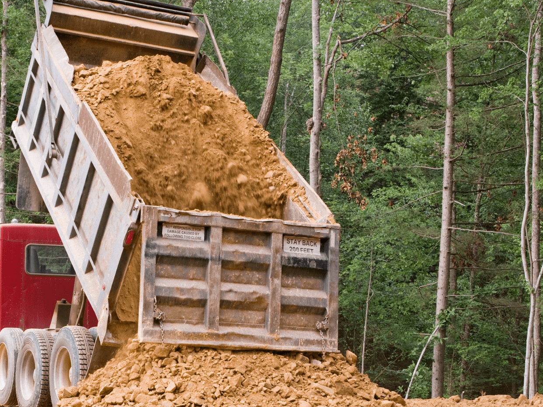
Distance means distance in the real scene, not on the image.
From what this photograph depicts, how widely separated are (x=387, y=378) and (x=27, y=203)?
674 inches

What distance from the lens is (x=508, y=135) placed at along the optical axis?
57.7 ft

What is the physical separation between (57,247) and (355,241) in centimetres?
1058

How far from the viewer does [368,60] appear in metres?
15.6

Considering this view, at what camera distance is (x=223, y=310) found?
6013 mm

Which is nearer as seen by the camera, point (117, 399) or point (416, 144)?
point (117, 399)

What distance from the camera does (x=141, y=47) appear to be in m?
8.16

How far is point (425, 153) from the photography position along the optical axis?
1722 cm

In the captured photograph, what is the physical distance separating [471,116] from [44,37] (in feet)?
31.4

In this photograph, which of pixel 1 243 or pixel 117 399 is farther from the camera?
pixel 1 243

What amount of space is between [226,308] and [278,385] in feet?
2.40

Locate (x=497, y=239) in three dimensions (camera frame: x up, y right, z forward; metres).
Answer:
(-0.87, 5.49, 18.31)

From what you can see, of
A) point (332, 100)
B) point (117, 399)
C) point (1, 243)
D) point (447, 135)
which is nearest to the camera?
point (117, 399)

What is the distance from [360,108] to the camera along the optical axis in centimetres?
2447

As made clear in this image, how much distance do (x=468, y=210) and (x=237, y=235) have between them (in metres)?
15.5

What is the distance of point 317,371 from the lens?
6125 millimetres

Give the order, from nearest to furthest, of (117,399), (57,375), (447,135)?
(117,399)
(57,375)
(447,135)

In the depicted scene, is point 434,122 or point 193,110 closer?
point 193,110

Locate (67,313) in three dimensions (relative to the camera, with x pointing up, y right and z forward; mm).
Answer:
(-1175, -2180, 8115)

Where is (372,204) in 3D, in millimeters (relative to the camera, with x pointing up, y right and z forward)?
(-32, 2437, 18319)

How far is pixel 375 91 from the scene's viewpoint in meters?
24.2

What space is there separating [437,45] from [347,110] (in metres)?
11.7

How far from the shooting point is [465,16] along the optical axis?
46.9 feet
